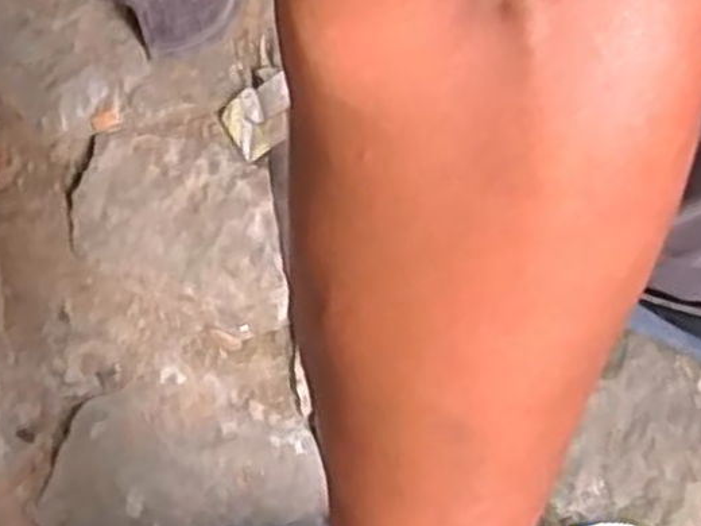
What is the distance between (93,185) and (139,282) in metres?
0.07

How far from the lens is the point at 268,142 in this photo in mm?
707

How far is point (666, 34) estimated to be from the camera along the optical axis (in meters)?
0.21

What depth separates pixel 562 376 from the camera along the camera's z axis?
0.807ft

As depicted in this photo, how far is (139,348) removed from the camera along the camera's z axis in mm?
673

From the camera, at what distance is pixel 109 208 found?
0.68 m

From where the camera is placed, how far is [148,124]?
0.70 m

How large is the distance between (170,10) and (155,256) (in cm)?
16.2

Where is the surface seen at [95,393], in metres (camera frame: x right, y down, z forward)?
(-0.169, 0.086, 0.658)

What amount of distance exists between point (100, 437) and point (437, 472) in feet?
1.41

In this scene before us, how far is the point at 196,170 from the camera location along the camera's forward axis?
27.42 inches

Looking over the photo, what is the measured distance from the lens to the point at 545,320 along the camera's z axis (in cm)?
23.3

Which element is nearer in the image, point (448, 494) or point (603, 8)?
point (603, 8)

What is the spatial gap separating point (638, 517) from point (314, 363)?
448 mm

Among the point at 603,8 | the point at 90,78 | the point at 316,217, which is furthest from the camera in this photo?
the point at 90,78

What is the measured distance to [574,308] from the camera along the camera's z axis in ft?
0.76

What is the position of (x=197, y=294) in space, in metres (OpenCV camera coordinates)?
(-0.103, 0.021, 0.678)

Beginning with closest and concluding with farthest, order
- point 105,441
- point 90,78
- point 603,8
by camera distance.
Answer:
1. point 603,8
2. point 105,441
3. point 90,78

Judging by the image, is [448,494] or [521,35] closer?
[521,35]

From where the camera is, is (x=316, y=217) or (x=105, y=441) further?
(x=105, y=441)

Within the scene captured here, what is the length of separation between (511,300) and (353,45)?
65mm

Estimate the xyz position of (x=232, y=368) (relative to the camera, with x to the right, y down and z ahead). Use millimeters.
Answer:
(-79, 71, 674)

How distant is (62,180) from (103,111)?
5.5 centimetres
